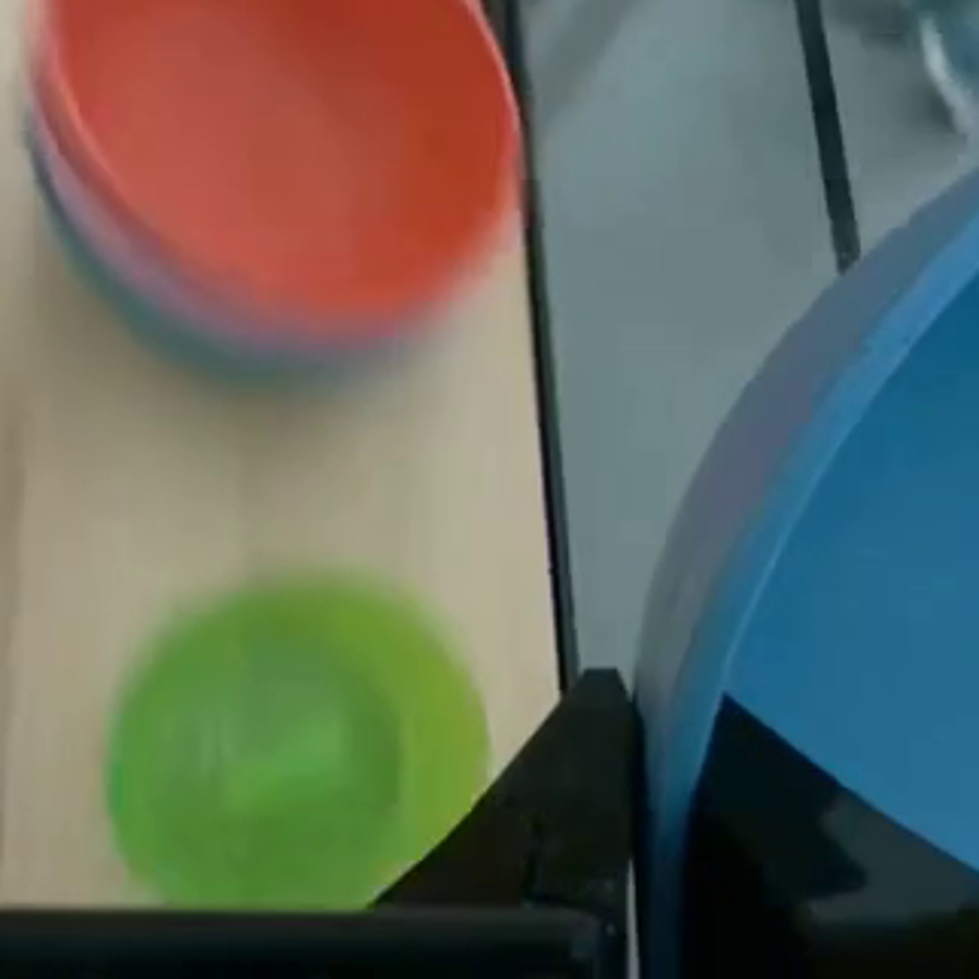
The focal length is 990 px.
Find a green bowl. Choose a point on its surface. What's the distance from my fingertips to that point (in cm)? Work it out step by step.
Where the fingertips would meet: at (621, 704), depth ≈ 10.9 cm
Green bowl: at (299, 725), depth ≈ 34.5 cm
Forward = object depth - fingertip depth = 34.5 - 10.9 = 23.6 cm
Right of the fingertips ≈ -9.0 cm
Down from the fingertips ≈ 4.8 cm
Total distance = √(forward² + right² + down²) = √(23.6² + (-9.0)² + 4.8²) = 25.7 cm
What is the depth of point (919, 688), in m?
0.135
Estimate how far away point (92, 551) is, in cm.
33.2
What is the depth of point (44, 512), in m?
0.329
